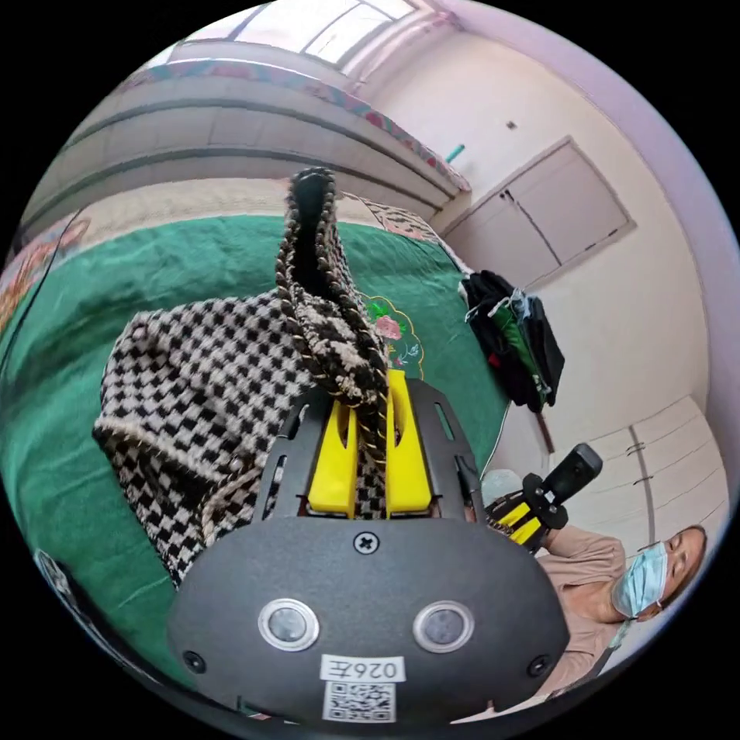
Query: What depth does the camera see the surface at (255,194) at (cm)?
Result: Approximately 40.6 cm
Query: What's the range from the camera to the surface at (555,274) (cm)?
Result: Approximately 161.3 cm
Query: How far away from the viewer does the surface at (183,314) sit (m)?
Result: Approximately 0.209 m
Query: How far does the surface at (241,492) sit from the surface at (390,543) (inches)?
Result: Approximately 9.0 in
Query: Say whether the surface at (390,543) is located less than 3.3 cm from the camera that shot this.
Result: No
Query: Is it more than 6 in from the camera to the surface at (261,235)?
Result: Yes
